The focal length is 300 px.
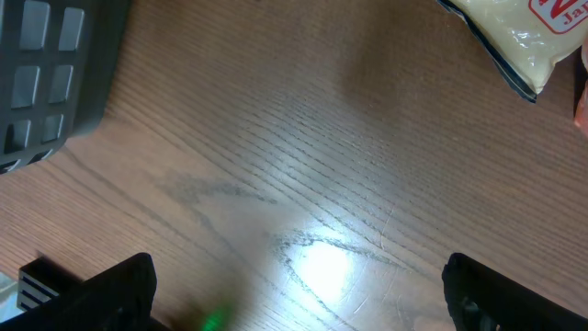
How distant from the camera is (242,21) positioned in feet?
0.662

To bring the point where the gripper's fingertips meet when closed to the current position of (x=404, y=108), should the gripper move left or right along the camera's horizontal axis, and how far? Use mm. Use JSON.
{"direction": "right", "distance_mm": 71}

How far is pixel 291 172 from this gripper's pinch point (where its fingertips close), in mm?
133

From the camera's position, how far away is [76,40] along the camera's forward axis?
7.39 inches

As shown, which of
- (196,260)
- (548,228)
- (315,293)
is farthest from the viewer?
(196,260)

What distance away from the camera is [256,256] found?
0.257 meters

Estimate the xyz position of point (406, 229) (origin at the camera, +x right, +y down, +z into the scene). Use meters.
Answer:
(0.080, 0.045, 0.215)

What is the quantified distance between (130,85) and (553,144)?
0.983ft

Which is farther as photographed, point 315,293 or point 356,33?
point 315,293

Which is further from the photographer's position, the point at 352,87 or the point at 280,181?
the point at 280,181

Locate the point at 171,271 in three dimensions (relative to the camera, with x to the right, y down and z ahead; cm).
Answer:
(-12.1, 10.3, 28.9)

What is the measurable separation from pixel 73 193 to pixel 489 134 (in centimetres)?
36.0

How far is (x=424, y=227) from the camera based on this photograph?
0.691 ft

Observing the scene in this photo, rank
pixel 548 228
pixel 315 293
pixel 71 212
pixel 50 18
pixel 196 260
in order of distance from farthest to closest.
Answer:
pixel 71 212, pixel 196 260, pixel 315 293, pixel 548 228, pixel 50 18

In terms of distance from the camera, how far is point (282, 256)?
9.82 inches

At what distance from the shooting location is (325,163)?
0.709ft

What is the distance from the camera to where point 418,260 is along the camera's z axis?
8.62 inches

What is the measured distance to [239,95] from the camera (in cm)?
21.8

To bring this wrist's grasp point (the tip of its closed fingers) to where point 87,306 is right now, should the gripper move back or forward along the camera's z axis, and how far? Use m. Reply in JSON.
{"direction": "back", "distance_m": 0.026}

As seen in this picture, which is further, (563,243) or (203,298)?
(203,298)

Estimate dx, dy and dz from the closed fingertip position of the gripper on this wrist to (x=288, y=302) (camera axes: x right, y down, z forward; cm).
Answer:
(-0.6, 8.6, 16.7)

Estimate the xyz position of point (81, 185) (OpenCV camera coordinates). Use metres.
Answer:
(-0.209, 0.018, 0.287)

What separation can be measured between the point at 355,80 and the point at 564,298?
0.668 ft

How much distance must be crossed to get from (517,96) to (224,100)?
0.190m

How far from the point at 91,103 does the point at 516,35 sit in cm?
27.9

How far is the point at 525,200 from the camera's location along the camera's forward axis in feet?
0.618

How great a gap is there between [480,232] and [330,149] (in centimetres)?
11.7
